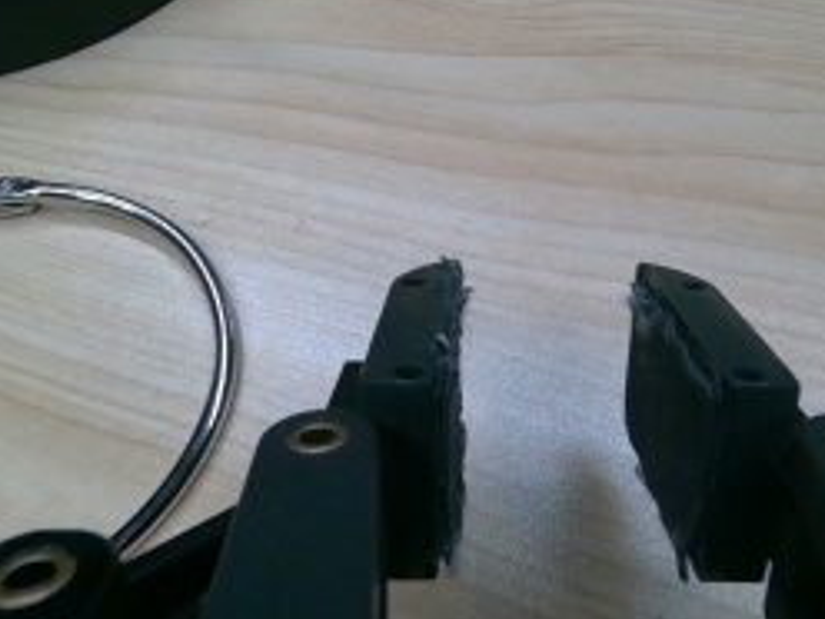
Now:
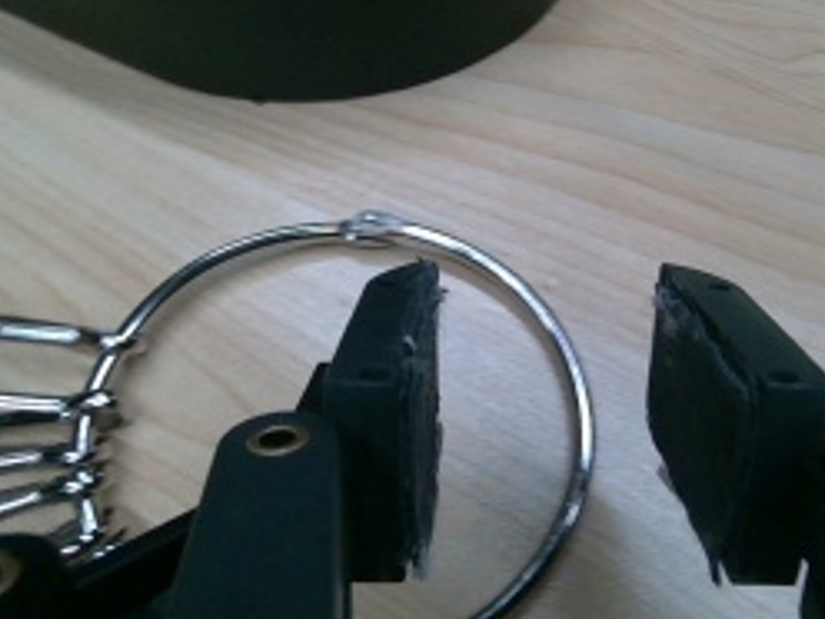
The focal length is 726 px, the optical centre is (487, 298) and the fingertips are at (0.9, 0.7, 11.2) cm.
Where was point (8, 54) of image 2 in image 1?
out of view
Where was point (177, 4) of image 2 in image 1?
out of view
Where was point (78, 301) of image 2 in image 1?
out of view
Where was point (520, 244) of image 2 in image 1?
[174, 187]
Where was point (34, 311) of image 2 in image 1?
out of view
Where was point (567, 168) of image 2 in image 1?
[226, 107]
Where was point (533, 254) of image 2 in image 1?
[187, 194]
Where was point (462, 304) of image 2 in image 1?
[112, 254]
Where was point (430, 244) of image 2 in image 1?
[79, 201]
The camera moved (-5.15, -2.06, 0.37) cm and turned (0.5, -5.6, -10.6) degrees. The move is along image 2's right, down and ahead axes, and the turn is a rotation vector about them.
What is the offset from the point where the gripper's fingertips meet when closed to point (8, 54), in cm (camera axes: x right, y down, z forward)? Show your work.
Same point in image 1: out of view, so can't triangulate
Estimated depth ≈ 18.0 cm
Right of the camera = (x - centre x) * depth / focal length = (8 - 487) * 18.0 / 726 = -11.9 cm
Down from the camera = (y - centre y) * depth / focal length = (54 - 298) * 18.0 / 726 = -6.0 cm
From the fingertips = (right, down, depth) - fingertips = (-11.9, -6.0, 18.0) - (0.9, 0.7, 11.2) = (-12.8, -6.7, 6.8) cm
Between the fingers? no
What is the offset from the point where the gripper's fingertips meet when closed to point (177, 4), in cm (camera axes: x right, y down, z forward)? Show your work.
Same point in image 1: out of view, so can't triangulate
Estimated depth ≈ 15.0 cm
Right of the camera = (x - centre x) * depth / focal length = (177 - 487) * 15.0 / 726 = -6.4 cm
Down from the camera = (y - centre y) * depth / focal length = (4 - 298) * 15.0 / 726 = -6.1 cm
From the fingertips = (right, down, depth) - fingertips = (-6.4, -6.1, 15.0) - (0.9, 0.7, 11.2) = (-7.3, -6.8, 3.8) cm
Between the fingers? no
